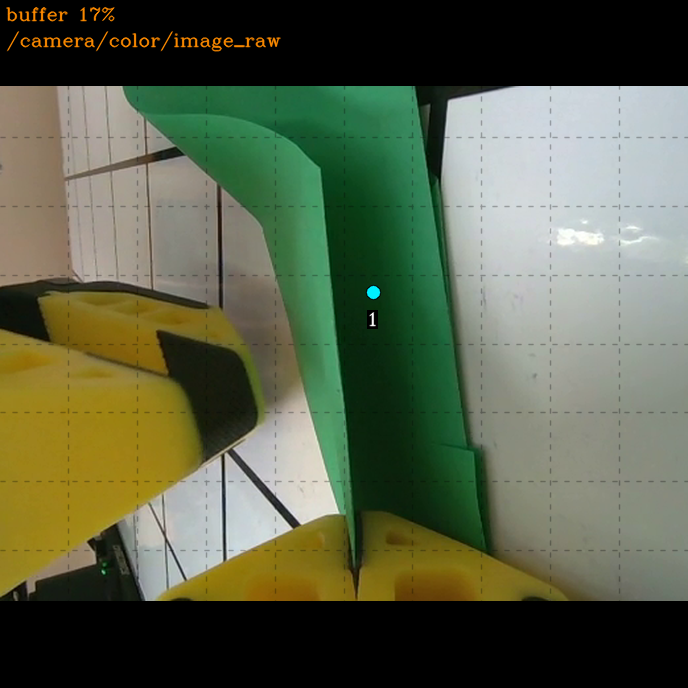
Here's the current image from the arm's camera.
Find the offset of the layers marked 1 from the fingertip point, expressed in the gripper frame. Move 0.1 inches right, 1.6 inches up and 0.8 inches forward.
